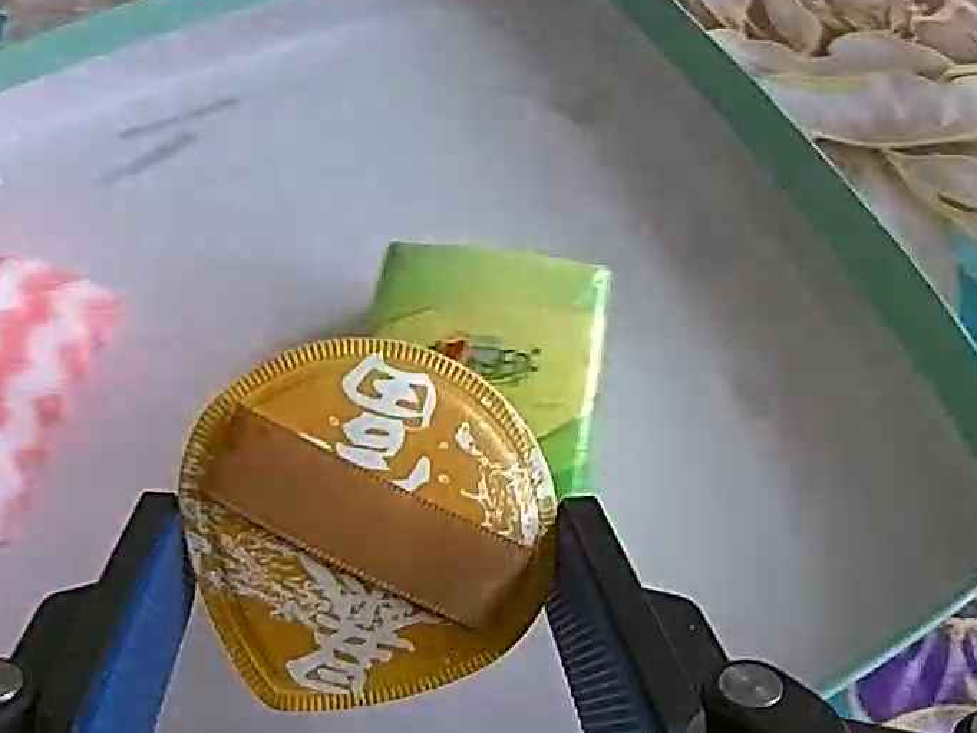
Measure the width of the gold round packet at (x=370, y=504) from the image. In cm, please. Round it. Leave out the unit. 5
Nearer to camera: the green packet at (x=522, y=316), or the gold round packet at (x=370, y=504)? gold round packet
